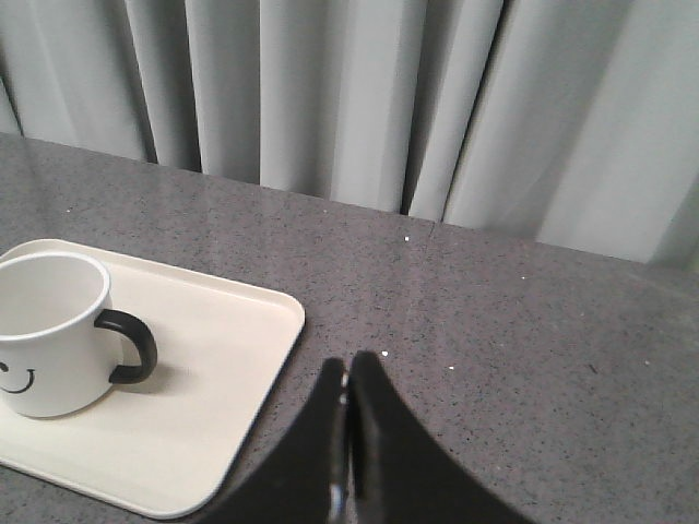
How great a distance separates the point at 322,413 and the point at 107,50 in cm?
69.0

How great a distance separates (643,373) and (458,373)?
6.47 inches

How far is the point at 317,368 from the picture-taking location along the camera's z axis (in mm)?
447

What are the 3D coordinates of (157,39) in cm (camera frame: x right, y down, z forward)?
(-22.3, -24.8, 64.1)

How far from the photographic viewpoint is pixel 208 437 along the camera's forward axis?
38.4 cm

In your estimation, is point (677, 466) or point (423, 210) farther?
point (423, 210)

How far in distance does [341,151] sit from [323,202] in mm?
67

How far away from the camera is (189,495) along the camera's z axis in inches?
13.67

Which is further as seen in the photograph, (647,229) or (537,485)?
(647,229)

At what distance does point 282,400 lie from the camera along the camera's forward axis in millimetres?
417

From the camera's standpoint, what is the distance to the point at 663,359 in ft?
1.595

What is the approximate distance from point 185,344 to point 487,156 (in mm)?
368

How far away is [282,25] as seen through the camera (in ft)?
1.901

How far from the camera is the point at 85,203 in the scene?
62.8 cm

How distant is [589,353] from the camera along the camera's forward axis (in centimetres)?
48.6

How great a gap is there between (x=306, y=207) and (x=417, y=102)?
0.592 ft

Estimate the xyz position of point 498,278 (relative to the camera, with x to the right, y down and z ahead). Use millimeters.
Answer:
(160, 31, 567)

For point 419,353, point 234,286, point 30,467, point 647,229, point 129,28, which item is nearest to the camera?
point 30,467

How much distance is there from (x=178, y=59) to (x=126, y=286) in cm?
31.2

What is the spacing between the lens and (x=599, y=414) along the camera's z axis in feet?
1.414

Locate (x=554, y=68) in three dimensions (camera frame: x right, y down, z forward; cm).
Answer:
(20.8, -18.1, 54.2)

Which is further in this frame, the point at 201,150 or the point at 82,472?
the point at 201,150

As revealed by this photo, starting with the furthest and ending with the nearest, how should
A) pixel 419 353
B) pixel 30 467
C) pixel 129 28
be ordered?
pixel 129 28 → pixel 419 353 → pixel 30 467
